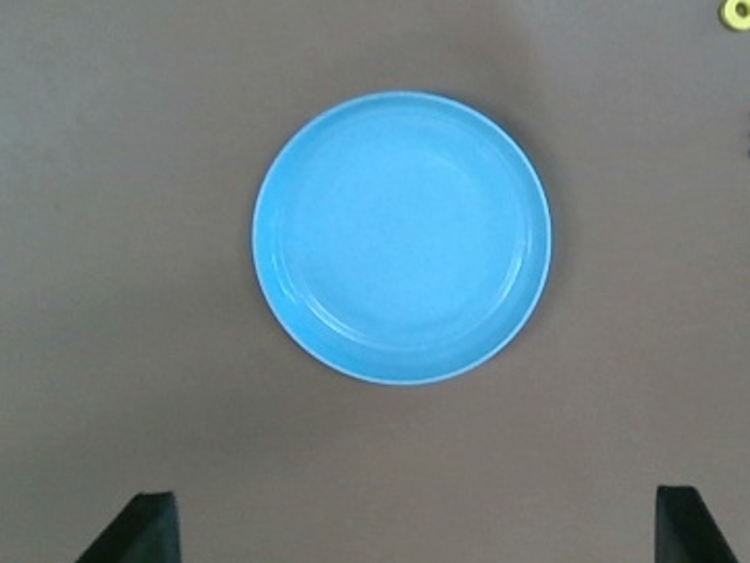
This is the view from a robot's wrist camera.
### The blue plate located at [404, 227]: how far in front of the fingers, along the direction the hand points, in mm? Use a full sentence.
Along the tool axis, the blue plate located at [404, 227] sits beyond the tool tip by 392 mm.

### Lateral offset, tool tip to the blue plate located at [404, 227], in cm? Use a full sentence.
The side-to-side move that centers the gripper on the blue plate located at [404, 227] is 3.7 cm to the left.

